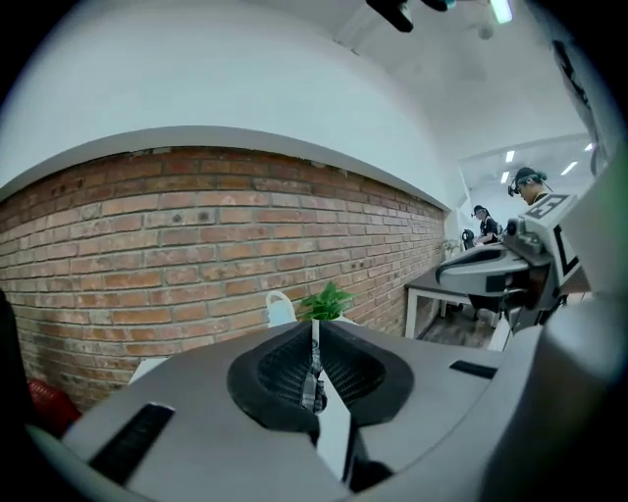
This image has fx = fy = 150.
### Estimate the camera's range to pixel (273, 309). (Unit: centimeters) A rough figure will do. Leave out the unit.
38

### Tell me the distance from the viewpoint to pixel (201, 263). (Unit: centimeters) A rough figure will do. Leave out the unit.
41

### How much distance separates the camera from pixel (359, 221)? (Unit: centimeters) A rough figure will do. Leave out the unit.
76

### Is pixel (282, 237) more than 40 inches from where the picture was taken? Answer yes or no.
no

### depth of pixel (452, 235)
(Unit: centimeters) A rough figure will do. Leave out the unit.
162

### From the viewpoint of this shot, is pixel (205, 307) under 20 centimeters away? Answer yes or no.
no

